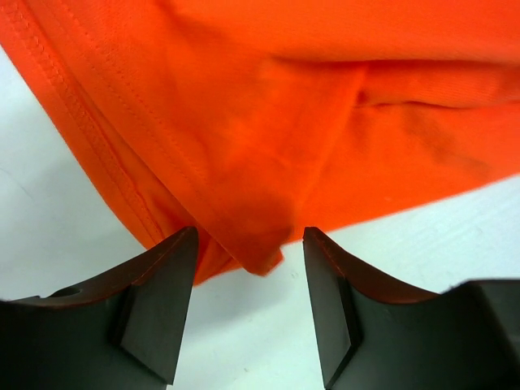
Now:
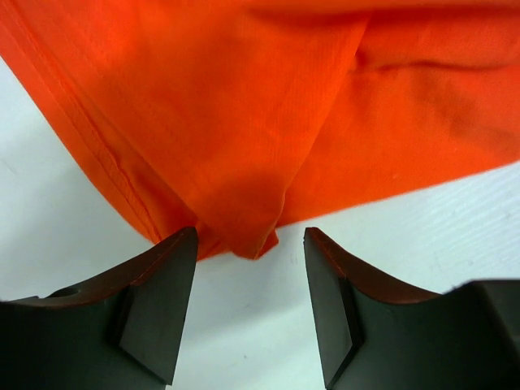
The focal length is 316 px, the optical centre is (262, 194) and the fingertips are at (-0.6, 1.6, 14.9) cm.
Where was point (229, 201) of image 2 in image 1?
[241, 221]
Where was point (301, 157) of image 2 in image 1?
[309, 182]
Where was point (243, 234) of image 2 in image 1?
[253, 252]
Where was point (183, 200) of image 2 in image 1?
[198, 220]
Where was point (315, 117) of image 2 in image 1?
[322, 147]
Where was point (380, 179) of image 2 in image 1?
[374, 201]
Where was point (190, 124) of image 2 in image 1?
[206, 151]
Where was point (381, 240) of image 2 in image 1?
[373, 255]
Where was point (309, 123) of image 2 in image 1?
[317, 153]
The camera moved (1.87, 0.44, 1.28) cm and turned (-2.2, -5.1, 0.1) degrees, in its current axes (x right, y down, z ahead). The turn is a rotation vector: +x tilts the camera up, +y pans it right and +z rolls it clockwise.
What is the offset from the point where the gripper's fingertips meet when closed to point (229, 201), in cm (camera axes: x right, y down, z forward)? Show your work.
In image 1: (241, 221)
Lens distortion: small
Without the rotation = (241, 221) rotated by (2.2, 5.1, -0.1) degrees = (269, 209)
Disparity in x = 269 - 229 = 40 px
Pixels from centre = 269 - 262 = 7 px
Depth = (focal length * move right - pixels from centre * move ahead) / disparity = (316 * 1.87 - 7 * 1.28) / 40 = (590.92 - 8.96) / 40 = 581.96 / 40 = 14.5 cm
Right of the camera = (x - centre x) * depth / focal length = (229 - 262) * 14.5 / 316 = -1.5 cm
Down from the camera = (y - centre y) * depth / focal length = (201 - 194) * 14.5 / 316 = 0.3 cm
Offset = (right, down, depth) - fingertips = (-1.5, 0.3, 14.5) - (-0.6, 1.6, 14.9) = (-0.9, -1.3, -0.4) cm
Between the fingers? maybe
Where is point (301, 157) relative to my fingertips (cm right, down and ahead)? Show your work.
In image 1: (309, 182)
Lens distortion: small
Without the rotation = (309, 182) rotated by (2.2, 5.1, -0.1) degrees = (338, 169)
Disparity in x = 338 - 301 = 37 px
Pixels from centre = 338 - 262 = 76 px
Depth = (focal length * move right - pixels from centre * move ahead) / disparity = (316 * 1.87 - 76 * 1.28) / 37 = (590.92 - 97.28) / 37 = 493.64 / 37 = 13.3 cm
Right of the camera = (x - centre x) * depth / focal length = (301 - 262) * 13.3 / 316 = 1.6 cm
Down from the camera = (y - centre y) * depth / focal length = (157 - 194) * 13.3 / 316 = -1.6 cm
Offset = (right, down, depth) - fingertips = (1.6, -1.6, 13.3) - (-0.6, 1.6, 14.9) = (2.2, -3.2, -1.6) cm
Between the fingers? no
